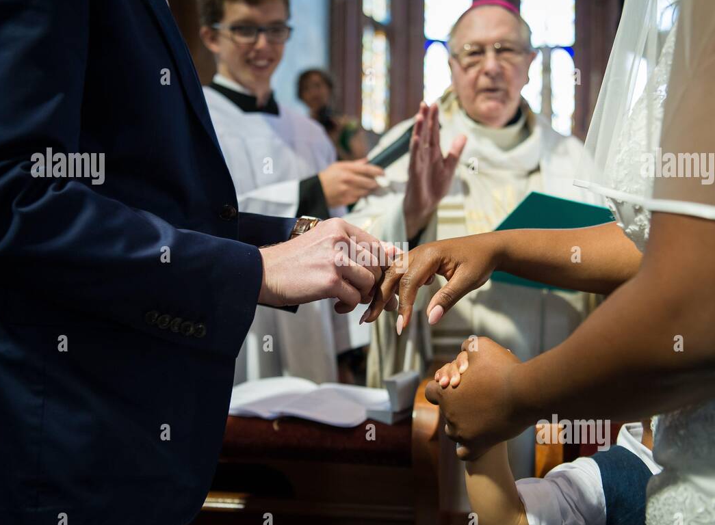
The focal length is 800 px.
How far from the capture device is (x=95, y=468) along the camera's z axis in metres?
1.22

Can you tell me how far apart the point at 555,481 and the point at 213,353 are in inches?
25.3

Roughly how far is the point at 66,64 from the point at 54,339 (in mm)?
401

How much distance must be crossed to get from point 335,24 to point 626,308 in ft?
33.8

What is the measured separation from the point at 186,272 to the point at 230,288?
0.07m

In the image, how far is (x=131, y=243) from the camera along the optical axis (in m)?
1.17

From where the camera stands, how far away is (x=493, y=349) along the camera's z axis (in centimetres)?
118

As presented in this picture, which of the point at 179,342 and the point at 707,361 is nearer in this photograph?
the point at 707,361

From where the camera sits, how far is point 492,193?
336 centimetres

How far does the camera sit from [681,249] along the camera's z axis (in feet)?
3.06

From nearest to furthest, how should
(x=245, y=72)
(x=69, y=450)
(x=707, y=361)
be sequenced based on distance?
(x=707, y=361)
(x=69, y=450)
(x=245, y=72)

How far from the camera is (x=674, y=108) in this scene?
97 cm

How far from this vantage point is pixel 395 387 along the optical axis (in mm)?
2233

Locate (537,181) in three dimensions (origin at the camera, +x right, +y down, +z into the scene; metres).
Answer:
(0.76, -0.34, 3.40)

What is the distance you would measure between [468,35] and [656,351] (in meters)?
2.63

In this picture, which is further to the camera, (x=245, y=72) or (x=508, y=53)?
(x=245, y=72)

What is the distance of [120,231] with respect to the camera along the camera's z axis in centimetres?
117

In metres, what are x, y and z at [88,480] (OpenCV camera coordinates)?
(-0.41, 0.33, 1.21)

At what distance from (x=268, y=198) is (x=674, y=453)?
2497mm

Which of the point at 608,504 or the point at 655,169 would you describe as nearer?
the point at 655,169

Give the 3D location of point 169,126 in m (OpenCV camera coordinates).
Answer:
(-0.30, -0.21, 1.29)

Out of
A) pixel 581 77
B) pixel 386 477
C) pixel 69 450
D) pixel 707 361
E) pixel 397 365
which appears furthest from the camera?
pixel 581 77

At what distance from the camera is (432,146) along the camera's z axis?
9.12 ft
